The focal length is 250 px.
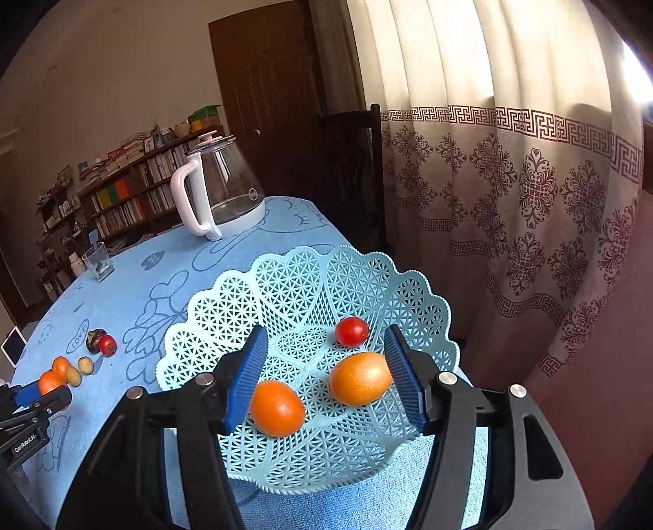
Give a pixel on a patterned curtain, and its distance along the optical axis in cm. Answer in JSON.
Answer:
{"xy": [509, 183], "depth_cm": 40.0}

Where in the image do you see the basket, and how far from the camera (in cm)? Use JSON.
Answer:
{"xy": [253, 309], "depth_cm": 23.9}

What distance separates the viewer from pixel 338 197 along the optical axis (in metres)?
1.430

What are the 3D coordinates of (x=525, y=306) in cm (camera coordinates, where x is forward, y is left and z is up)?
(43.6, -46.7, -9.1)

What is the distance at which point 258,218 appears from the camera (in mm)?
486

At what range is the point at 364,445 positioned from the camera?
0.383 feet

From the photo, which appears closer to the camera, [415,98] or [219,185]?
[219,185]

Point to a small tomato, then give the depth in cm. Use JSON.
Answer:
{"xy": [352, 331], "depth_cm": 19.9}

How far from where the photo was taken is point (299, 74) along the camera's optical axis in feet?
5.086

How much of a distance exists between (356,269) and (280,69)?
2042 mm

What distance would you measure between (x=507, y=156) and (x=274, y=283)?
20.13 inches

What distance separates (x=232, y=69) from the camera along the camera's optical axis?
4.701 ft

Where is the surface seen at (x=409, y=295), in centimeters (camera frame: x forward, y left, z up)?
(20.0, -7.1, -2.4)

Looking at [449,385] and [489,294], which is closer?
[449,385]

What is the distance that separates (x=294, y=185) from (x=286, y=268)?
6.222 ft

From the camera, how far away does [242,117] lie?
5.462ft

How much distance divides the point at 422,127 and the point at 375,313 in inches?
28.85

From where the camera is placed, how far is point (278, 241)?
38.9 cm

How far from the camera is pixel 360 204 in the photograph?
1306mm

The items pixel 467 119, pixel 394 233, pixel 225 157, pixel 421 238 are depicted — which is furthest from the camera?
pixel 394 233
